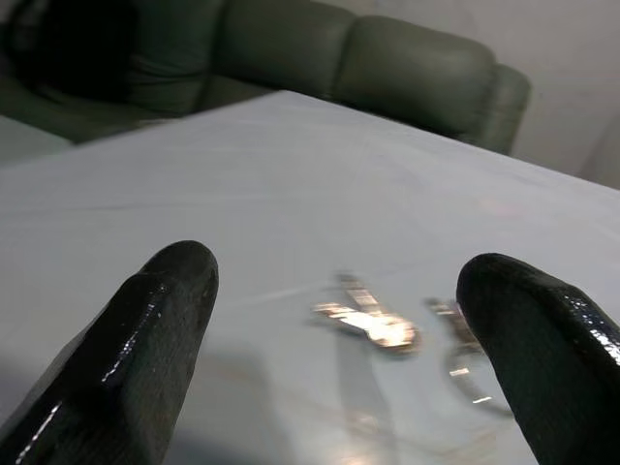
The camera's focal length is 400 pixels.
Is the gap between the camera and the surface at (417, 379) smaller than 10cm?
no
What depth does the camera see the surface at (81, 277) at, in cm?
It's 19.5cm away.
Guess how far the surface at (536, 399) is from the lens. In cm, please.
About 7.4cm.
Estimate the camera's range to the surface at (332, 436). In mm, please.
156mm, roughly.
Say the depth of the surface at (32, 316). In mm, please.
It's about 166mm away.
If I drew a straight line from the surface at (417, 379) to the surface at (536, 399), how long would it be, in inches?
roughly 5.1in
